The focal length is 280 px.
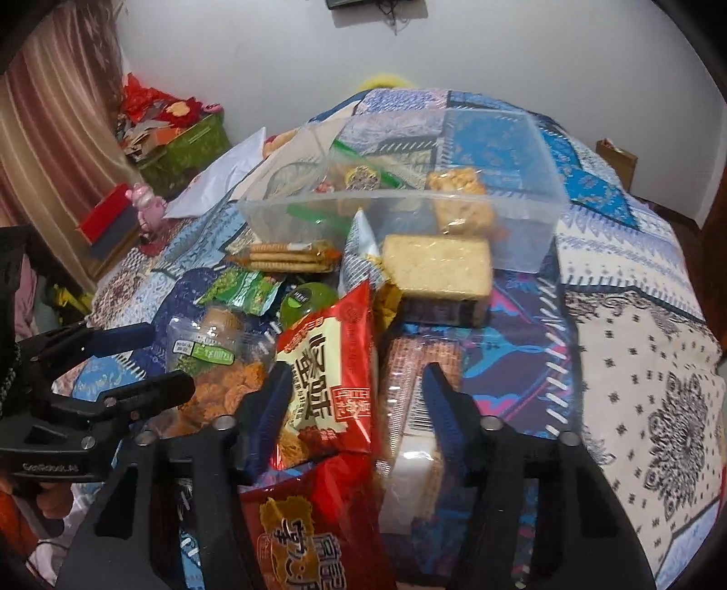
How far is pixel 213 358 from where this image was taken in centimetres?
15.2

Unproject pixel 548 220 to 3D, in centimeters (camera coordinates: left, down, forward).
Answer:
(-12.0, -5.1, 14.0)

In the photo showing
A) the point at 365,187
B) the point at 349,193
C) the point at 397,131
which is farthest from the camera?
the point at 397,131

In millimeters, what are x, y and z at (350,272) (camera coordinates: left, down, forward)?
(3, -16, 158)

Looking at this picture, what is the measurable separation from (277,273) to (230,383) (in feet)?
0.378

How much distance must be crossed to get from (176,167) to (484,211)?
1.556 m

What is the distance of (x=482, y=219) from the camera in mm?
160

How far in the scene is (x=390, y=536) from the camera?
0.095 metres

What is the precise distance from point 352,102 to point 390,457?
58.3 centimetres

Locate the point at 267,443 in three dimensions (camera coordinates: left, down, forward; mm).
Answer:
(28, 46, 80)

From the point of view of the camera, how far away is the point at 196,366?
5.73 inches

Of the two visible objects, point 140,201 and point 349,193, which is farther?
point 140,201

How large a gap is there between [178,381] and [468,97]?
60.1 centimetres

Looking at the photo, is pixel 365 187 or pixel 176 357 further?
pixel 365 187

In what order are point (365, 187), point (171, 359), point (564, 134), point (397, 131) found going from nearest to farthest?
point (171, 359), point (365, 187), point (397, 131), point (564, 134)

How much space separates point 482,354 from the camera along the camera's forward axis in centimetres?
15.6

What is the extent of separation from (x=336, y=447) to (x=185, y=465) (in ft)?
0.209

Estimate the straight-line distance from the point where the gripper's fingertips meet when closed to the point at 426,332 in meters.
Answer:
0.069

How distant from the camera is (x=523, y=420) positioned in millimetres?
122

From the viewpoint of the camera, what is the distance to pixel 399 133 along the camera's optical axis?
12.41 inches

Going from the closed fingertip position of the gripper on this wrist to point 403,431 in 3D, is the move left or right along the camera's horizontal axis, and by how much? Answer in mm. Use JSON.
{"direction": "right", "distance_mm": 21}

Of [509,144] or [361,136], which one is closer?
[509,144]

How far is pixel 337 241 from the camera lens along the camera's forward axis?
0.733 ft

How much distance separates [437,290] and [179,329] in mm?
161

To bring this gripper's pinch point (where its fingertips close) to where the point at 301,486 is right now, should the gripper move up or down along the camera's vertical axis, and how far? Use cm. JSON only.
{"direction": "down", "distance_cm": 4.0}

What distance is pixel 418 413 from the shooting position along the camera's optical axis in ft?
0.396

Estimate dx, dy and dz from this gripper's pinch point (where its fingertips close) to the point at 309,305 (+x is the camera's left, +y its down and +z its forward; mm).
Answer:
(29, -34, 41)
